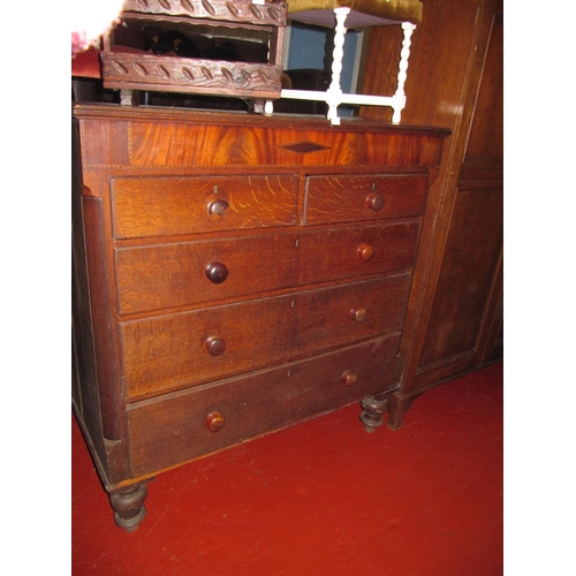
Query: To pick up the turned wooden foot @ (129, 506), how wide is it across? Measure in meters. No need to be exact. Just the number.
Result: 0.1
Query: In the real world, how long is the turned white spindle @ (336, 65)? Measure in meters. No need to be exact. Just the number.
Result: 0.4
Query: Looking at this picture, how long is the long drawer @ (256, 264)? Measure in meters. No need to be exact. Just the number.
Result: 0.9
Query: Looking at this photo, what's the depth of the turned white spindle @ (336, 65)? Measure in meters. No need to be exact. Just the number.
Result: 2.1
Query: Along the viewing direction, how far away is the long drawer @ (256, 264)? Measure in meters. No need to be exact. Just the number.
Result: 2.0
